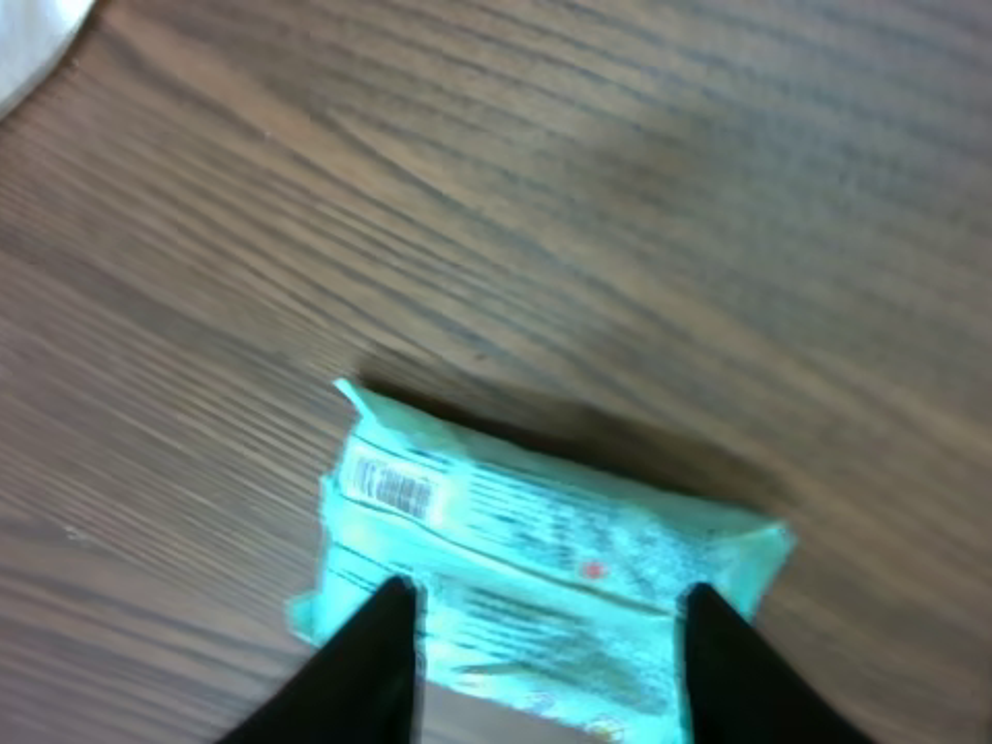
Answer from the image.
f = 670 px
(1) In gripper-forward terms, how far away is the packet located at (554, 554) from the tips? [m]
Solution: 0.069
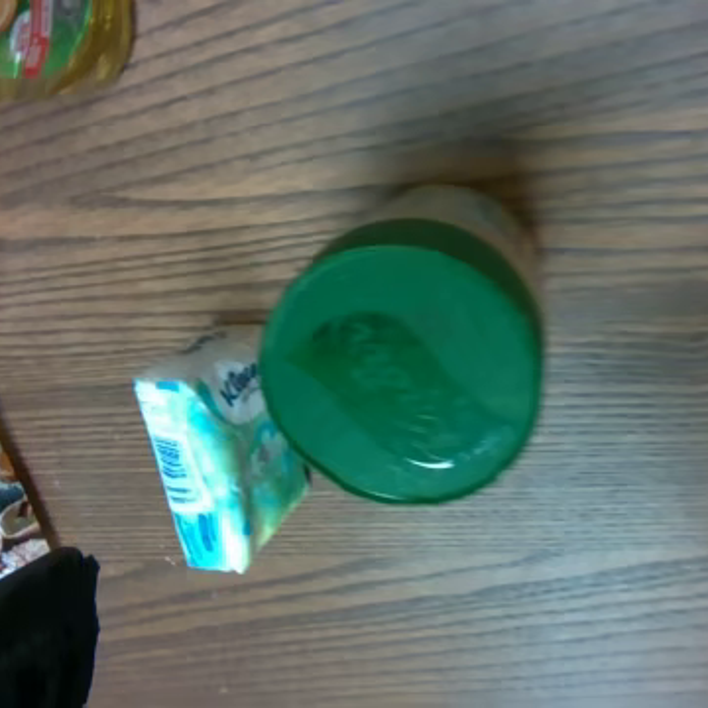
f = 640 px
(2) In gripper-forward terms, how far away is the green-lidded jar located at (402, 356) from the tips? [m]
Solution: 0.057
